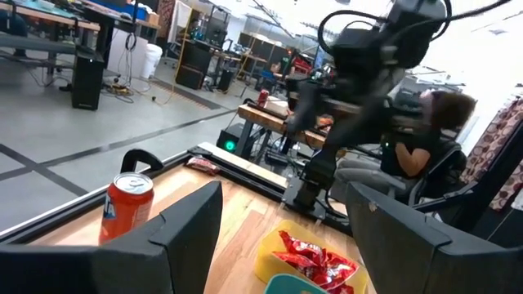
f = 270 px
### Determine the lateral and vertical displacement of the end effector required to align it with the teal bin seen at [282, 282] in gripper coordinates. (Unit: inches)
right by 0.7 inches, down by 10.2 inches

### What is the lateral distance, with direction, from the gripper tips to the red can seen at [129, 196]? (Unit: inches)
left by 7.9 inches

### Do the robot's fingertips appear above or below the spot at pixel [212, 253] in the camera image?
above

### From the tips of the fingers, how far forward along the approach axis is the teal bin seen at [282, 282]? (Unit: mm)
199 millimeters

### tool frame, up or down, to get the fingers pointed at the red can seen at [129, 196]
down

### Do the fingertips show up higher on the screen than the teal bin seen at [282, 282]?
yes

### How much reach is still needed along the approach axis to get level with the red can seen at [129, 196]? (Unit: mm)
233 millimeters

